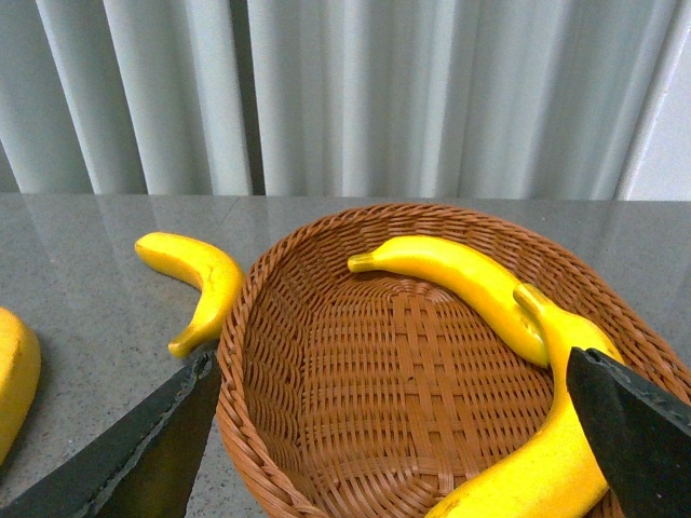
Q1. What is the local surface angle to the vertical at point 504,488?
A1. ~81 deg.

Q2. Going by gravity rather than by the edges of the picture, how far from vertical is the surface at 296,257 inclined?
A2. ~15 deg.

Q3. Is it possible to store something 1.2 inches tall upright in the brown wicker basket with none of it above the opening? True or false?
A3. True.

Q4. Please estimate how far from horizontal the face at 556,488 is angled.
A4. ~15 deg.

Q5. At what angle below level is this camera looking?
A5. ~29 deg.

